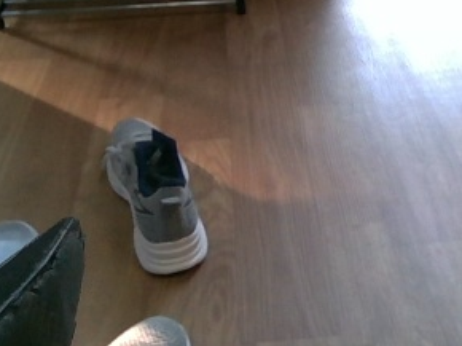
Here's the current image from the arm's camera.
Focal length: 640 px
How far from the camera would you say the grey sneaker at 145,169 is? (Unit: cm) About 70.4 cm.
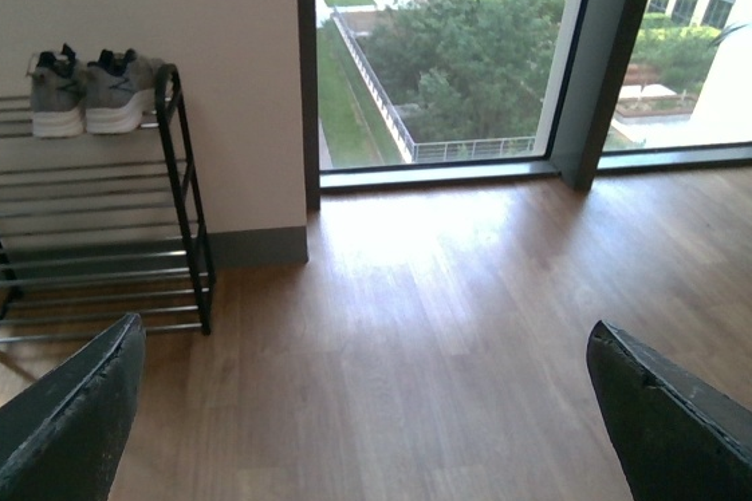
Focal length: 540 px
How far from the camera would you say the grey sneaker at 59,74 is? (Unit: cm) About 81.1 cm.
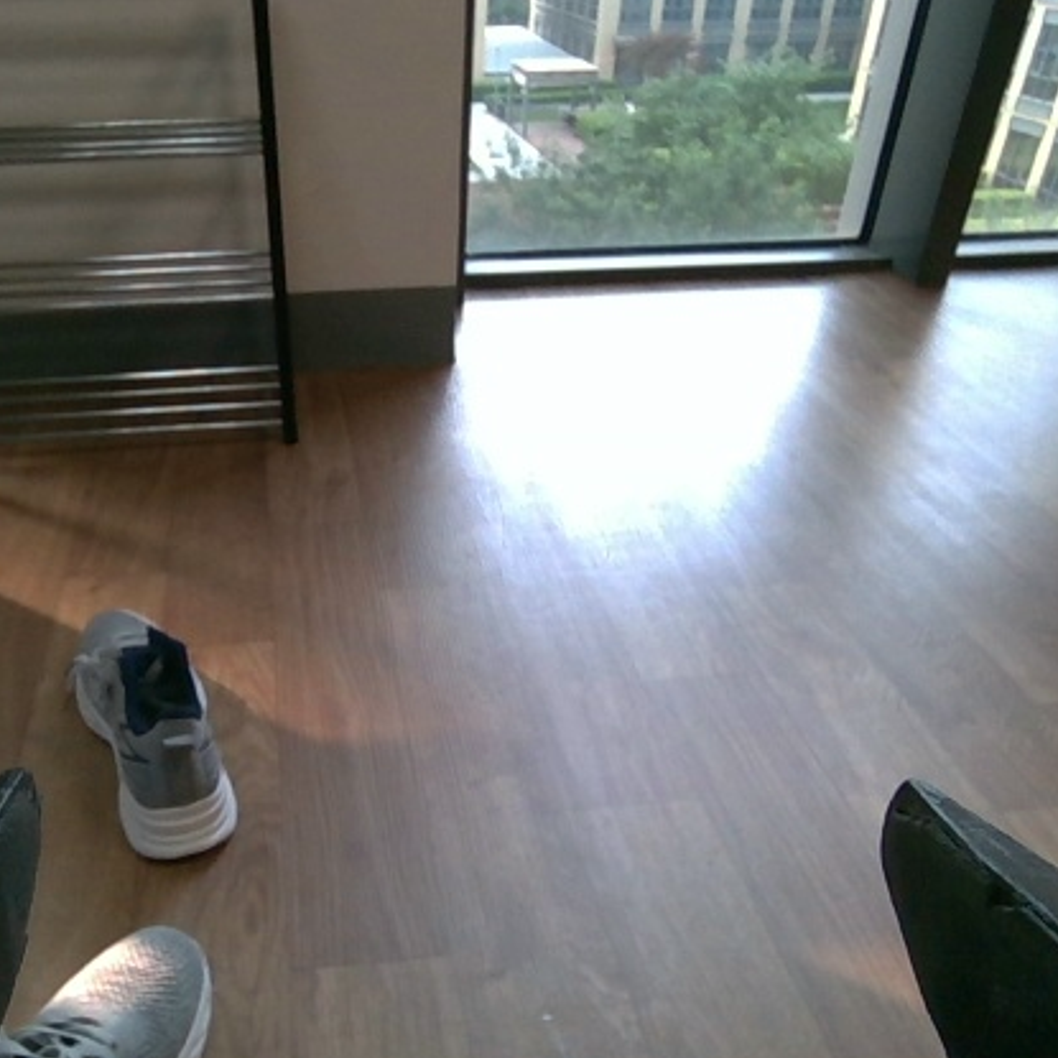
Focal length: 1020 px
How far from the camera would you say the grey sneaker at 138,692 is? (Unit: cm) About 70.5 cm.
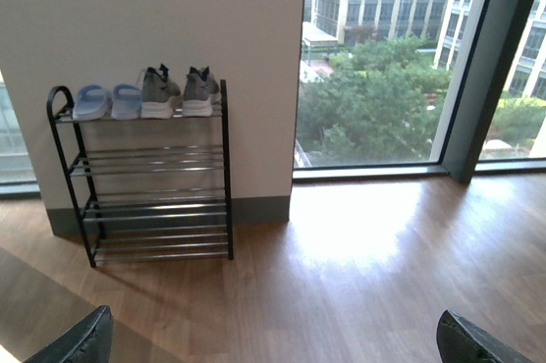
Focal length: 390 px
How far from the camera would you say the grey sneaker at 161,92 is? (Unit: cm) About 112.4 cm.
